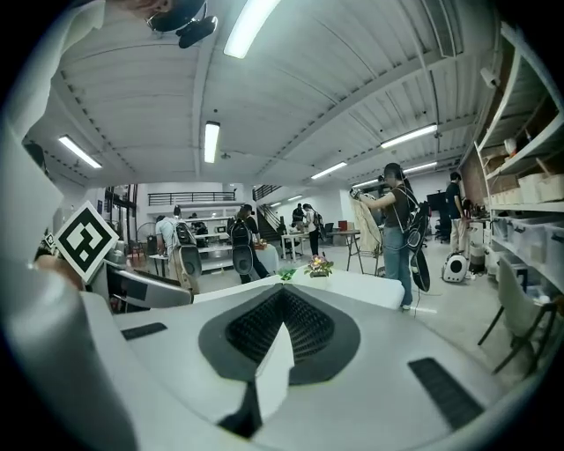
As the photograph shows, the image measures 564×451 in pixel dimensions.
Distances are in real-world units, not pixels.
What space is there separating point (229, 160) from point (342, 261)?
4.060 metres

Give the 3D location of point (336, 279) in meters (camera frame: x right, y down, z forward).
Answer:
(0.261, 0.296, 0.612)

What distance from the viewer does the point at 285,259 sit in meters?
4.040

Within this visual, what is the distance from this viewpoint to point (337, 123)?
7.101 feet

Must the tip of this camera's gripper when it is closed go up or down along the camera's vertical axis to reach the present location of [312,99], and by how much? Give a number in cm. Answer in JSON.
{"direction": "up", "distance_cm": 191.7}

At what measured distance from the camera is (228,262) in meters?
3.479

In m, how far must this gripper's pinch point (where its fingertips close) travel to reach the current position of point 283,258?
4.160

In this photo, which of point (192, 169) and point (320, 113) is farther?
point (192, 169)

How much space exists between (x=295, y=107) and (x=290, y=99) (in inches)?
7.82

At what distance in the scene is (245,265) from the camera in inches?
74.58

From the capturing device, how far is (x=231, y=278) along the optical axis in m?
2.783

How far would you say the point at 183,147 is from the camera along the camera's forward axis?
2231 mm

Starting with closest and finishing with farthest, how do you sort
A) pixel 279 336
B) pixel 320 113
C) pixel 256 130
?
pixel 279 336 < pixel 320 113 < pixel 256 130

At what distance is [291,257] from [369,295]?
386.9cm

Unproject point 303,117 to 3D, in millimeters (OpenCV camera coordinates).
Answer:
(345, -1840, 2010)

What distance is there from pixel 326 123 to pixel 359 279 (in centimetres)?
242.0

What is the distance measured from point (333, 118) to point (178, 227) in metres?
2.908

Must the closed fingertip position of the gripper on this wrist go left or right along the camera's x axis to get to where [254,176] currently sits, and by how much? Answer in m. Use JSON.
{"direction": "left", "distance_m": 1.048}

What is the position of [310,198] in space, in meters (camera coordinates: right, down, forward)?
(1.127, -0.948, 5.558)

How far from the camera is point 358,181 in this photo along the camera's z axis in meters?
4.958

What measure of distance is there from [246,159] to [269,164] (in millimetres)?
687

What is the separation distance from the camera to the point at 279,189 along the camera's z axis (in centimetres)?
537.4

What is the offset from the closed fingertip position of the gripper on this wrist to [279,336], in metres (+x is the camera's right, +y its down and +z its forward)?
(-0.005, 0.256, 0.184)

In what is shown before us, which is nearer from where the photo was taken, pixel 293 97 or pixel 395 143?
pixel 293 97

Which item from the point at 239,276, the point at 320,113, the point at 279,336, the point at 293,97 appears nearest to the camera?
the point at 279,336

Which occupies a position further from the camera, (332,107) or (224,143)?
(224,143)

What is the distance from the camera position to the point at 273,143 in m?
2.784
